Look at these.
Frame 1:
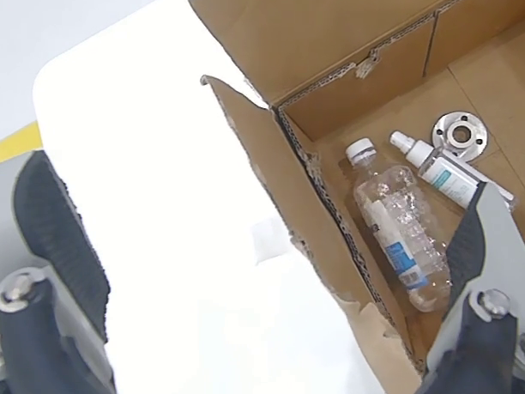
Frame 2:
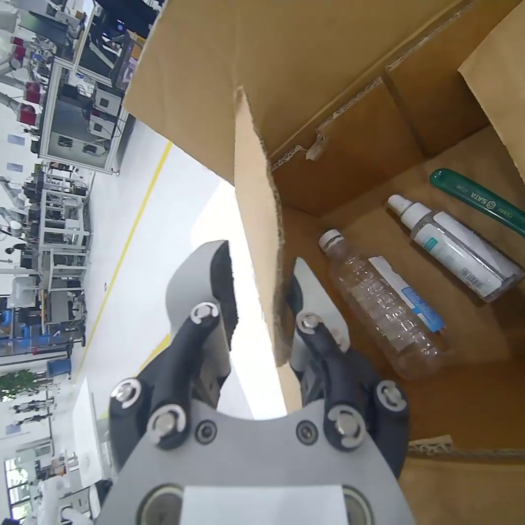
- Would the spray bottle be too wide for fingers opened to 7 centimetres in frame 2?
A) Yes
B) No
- B) No
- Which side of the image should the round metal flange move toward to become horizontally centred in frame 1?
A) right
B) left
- B) left
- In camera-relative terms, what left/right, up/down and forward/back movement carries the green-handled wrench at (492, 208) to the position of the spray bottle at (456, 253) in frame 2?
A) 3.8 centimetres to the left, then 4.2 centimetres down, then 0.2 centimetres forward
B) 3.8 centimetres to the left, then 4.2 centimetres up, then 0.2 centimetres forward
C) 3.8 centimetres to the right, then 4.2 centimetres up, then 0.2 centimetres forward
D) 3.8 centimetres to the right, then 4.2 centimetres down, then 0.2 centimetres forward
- A) 3.8 centimetres to the left, then 4.2 centimetres down, then 0.2 centimetres forward
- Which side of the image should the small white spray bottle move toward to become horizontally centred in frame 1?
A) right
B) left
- B) left
